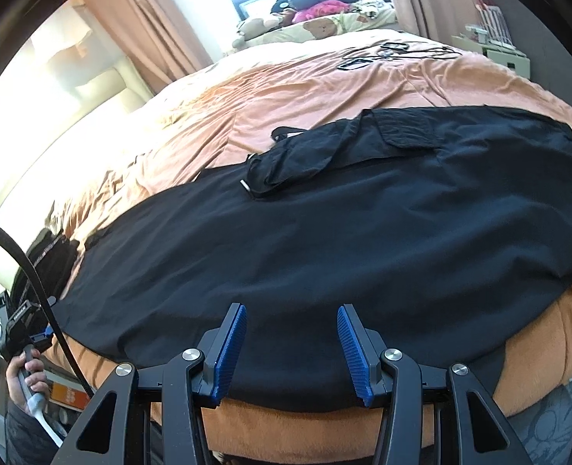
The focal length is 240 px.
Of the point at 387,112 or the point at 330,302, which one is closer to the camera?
the point at 330,302

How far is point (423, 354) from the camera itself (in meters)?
0.11

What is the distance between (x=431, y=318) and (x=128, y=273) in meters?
0.32

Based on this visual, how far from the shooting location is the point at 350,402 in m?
0.11

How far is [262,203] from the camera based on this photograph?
0.811 ft

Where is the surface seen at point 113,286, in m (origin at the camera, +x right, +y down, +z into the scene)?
(-0.233, 0.068, 0.272)

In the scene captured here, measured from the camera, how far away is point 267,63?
0.77 m

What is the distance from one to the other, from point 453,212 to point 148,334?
0.949 ft

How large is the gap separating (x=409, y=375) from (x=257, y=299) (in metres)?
0.13

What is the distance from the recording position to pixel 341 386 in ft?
0.38

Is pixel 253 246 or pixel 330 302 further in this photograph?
pixel 253 246

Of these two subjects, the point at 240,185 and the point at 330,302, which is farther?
the point at 240,185

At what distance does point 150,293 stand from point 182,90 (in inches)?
42.12

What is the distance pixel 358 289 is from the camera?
14.9cm

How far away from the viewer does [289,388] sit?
0.13 m

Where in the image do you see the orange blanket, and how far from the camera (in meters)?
(294,100), 0.461 meters

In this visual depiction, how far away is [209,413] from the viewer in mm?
139

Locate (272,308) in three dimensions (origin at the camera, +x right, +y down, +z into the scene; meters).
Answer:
(-0.009, 0.051, 0.164)
